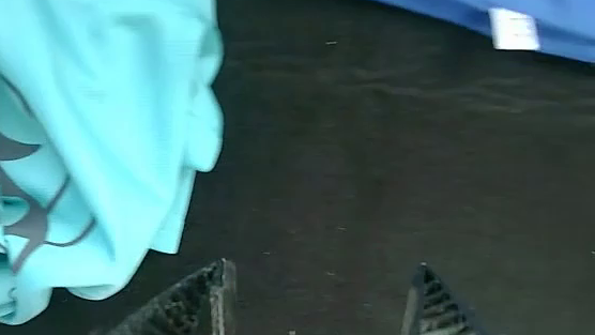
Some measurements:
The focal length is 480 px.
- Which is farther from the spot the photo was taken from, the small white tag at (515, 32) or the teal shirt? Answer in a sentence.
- Depth comparison of the small white tag at (515, 32) and the teal shirt: the farther is the small white tag.
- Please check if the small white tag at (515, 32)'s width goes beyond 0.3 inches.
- yes
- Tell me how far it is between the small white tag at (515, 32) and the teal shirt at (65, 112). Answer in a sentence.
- The actual distance between the small white tag at (515, 32) and the teal shirt at (65, 112) is close to 7.0 inches.
